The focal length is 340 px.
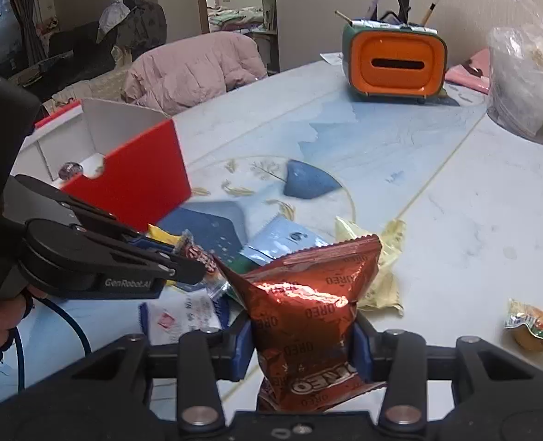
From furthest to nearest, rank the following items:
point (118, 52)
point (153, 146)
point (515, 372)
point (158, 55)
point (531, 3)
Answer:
point (118, 52) > point (158, 55) > point (531, 3) > point (153, 146) > point (515, 372)

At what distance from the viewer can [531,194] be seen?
0.371 metres

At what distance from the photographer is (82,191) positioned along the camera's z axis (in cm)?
29.7

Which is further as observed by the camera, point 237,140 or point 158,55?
point 158,55

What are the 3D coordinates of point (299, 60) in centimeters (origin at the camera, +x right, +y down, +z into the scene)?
(10.5, -65.4, 130.4)

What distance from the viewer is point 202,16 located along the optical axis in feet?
6.579

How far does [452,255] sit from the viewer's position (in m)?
0.311

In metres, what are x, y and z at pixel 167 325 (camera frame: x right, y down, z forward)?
(-0.086, 0.084, 0.263)

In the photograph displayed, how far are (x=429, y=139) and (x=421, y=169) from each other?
0.101 m

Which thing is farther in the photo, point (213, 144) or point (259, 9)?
point (259, 9)

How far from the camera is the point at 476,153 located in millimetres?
456

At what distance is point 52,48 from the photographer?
3130 mm

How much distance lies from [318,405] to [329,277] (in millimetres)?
51

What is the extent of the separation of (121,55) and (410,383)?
2187mm

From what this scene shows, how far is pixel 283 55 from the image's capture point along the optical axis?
1.348m

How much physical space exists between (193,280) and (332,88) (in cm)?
58.5

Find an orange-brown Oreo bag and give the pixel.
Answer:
(311, 291)

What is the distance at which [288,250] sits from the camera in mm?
301
